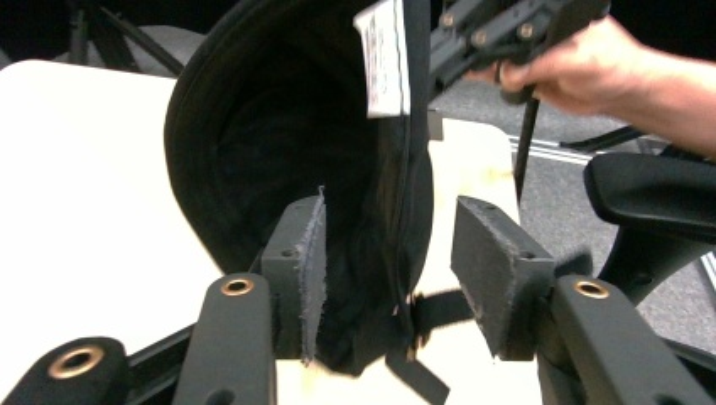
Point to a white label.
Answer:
(384, 58)

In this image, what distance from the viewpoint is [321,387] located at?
248 mm

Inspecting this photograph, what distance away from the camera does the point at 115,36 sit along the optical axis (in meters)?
1.135

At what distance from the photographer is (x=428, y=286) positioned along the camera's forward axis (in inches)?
11.71

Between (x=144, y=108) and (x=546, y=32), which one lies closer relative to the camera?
(x=546, y=32)

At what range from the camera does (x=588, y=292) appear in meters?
0.067

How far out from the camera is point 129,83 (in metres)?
0.436

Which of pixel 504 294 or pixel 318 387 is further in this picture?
pixel 318 387

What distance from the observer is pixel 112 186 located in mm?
340

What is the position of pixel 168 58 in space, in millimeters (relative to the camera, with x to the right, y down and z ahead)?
(-609, -464, 1167)

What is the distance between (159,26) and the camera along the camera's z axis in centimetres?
119.7

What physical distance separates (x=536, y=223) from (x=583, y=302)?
125.9cm

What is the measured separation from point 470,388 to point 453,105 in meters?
1.371

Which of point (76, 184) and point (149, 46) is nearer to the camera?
point (76, 184)

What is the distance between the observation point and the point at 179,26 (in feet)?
3.831

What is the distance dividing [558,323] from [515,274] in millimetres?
11

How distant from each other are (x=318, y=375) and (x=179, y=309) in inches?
4.55

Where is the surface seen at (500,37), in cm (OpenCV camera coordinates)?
(7.8, -9.0, 19.9)
